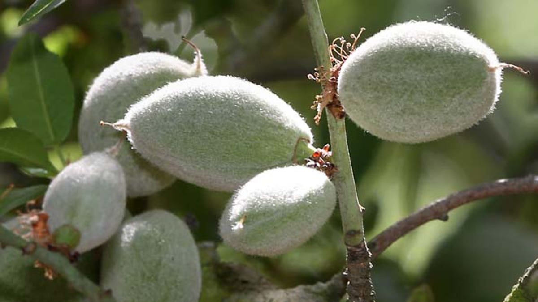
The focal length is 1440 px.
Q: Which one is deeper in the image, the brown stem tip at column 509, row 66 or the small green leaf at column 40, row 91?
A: The small green leaf
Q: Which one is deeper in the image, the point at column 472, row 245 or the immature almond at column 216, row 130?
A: The point at column 472, row 245
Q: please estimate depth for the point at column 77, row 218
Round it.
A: About 25 centimetres
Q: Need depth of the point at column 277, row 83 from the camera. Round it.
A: About 40 centimetres
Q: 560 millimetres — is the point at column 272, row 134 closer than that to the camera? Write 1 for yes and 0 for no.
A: 1
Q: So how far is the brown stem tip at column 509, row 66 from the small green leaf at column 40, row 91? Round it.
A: About 10 centimetres
